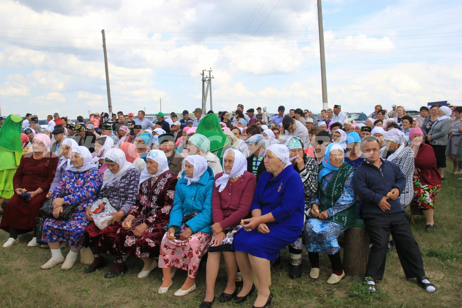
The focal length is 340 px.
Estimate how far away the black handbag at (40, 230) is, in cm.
488.7
